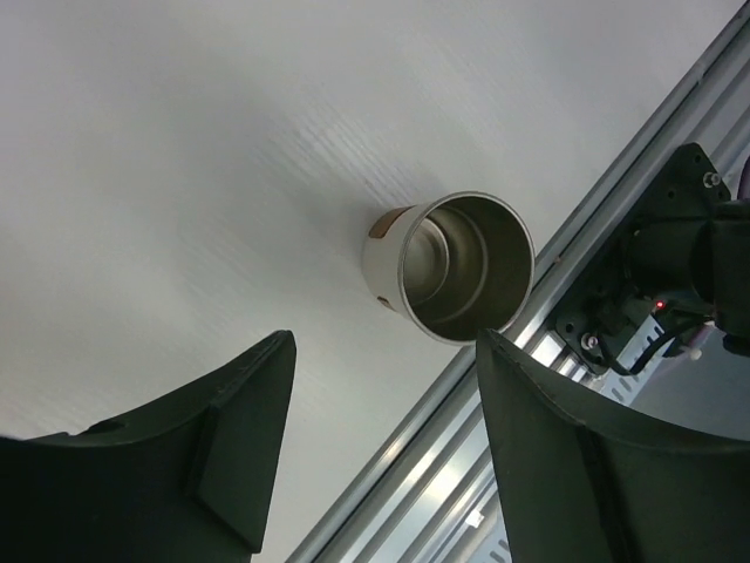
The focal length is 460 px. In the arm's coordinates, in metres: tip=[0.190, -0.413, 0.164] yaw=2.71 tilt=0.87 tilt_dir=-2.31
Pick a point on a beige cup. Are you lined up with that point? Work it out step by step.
Beige cup: pixel (449, 263)
Where the gripper would land, going straight down: (306, 300)
Gap right in the picture ≈ 0.096 m
Gap up in the picture ≈ 0.022 m
Picture right, in the arm's axes = (cos(yaw), sin(yaw)) = (cos(2.71), sin(2.71)) = (-0.908, 0.418)
Picture up, in the arm's axes = (-sin(yaw), cos(yaw)) = (-0.418, -0.908)
Move = gap right * picture right + gap up * picture up = 0.096 * (-0.908, 0.418) + 0.022 * (-0.418, -0.908) = (-0.096, 0.020) m
New position = tip + move = (0.190, -0.413) + (-0.096, 0.020) = (0.094, -0.393) m
Length of the move = sqrt((-0.096)^2 + 0.020^2) = 0.098 m
Lined up (within 0.02 m)? 0.098 >= 0.02, so no
